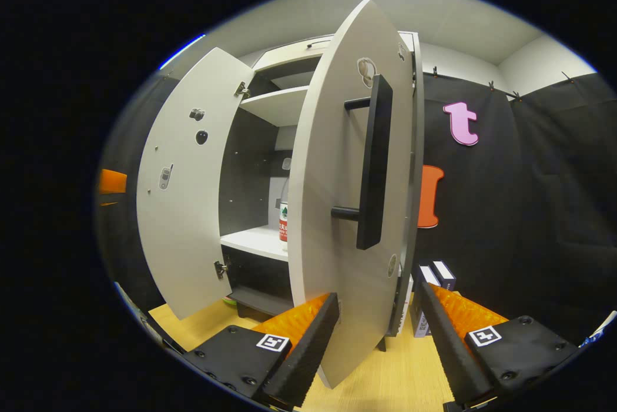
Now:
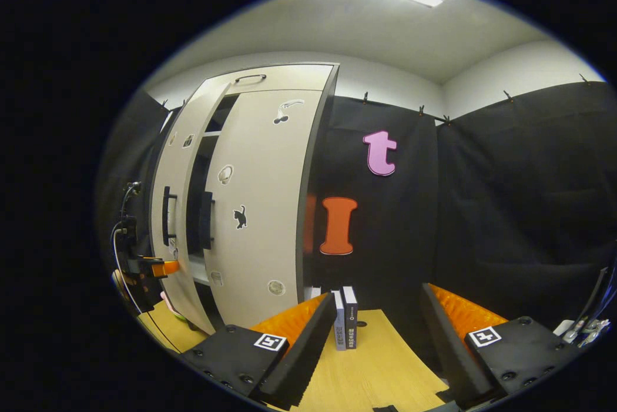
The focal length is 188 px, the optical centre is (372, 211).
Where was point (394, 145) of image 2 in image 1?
[474, 116]
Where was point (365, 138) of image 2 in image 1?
[445, 108]
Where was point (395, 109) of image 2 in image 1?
[467, 83]
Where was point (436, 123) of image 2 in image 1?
[508, 98]
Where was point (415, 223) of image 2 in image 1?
[499, 199]
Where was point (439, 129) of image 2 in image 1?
[512, 104]
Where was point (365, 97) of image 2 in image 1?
[434, 71]
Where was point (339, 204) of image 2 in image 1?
[427, 172]
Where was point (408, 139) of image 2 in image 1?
[486, 111]
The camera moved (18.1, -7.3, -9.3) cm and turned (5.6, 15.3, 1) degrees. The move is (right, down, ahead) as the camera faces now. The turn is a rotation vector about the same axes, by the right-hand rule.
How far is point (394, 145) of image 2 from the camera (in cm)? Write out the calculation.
In image 1: (474, 116)
Lens distortion: too large to triangulate
Depth: about 111.6 cm
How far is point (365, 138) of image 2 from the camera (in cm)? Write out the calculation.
In image 1: (445, 108)
Lens distortion: too large to triangulate
Depth: about 107.5 cm
